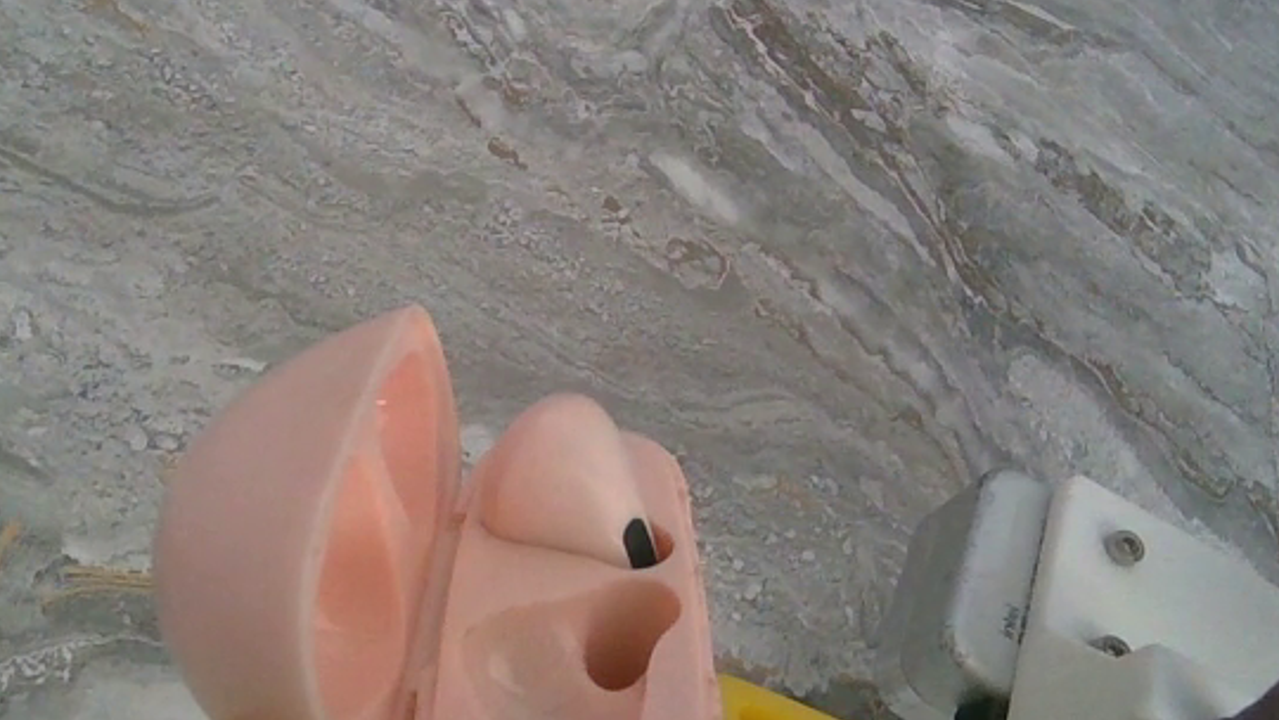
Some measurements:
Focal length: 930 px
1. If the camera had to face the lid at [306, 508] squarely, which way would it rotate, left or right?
left
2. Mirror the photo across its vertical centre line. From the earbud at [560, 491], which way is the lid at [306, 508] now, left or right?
right
